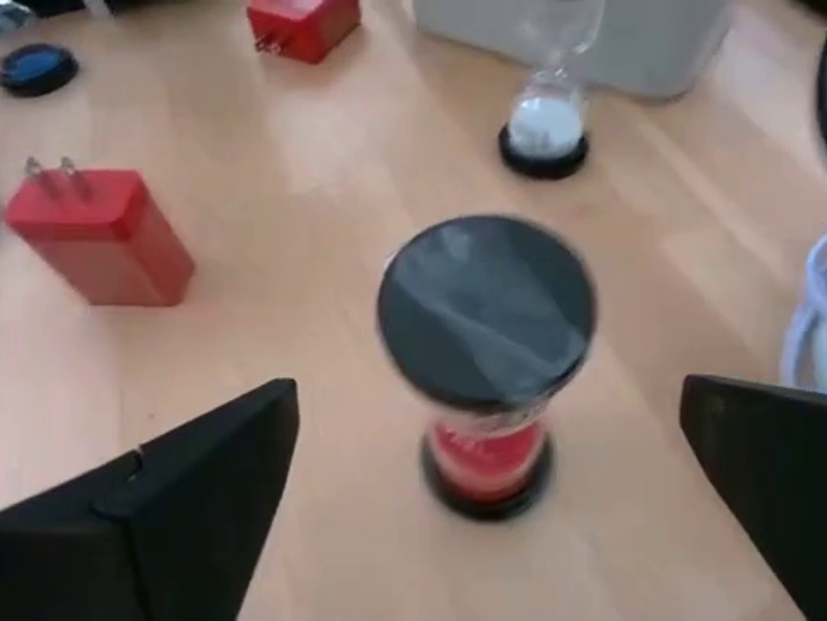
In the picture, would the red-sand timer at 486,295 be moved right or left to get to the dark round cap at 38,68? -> Left
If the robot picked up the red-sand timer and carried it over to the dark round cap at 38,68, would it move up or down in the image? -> Up
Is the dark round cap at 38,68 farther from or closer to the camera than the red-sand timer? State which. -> Farther
